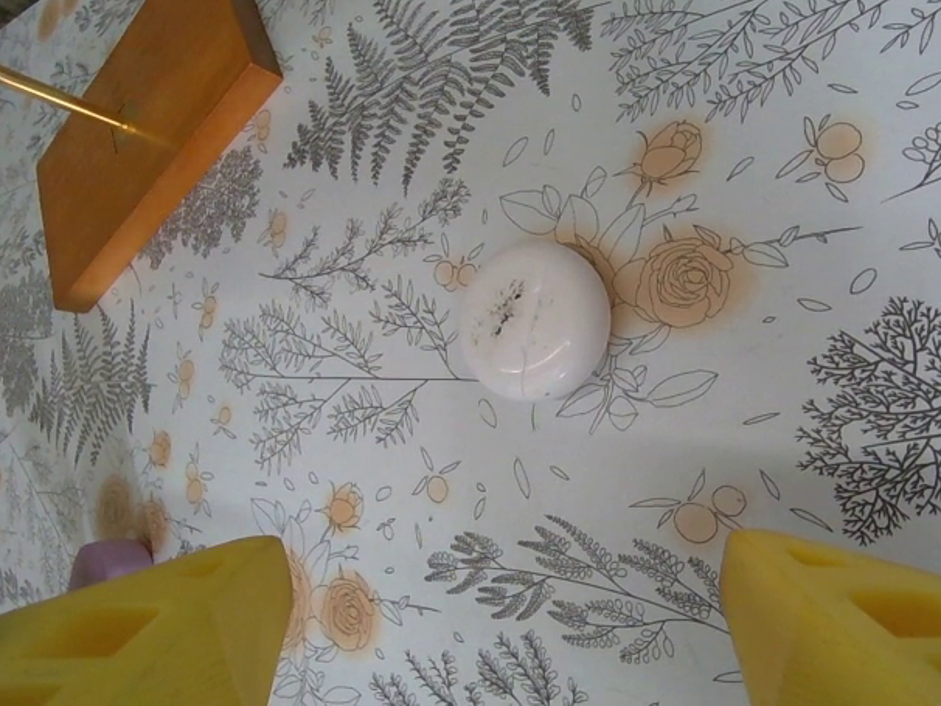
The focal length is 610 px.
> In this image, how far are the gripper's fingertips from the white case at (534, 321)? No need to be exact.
around 9 centimeters
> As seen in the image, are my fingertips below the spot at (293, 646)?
no
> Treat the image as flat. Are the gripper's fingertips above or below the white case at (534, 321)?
below
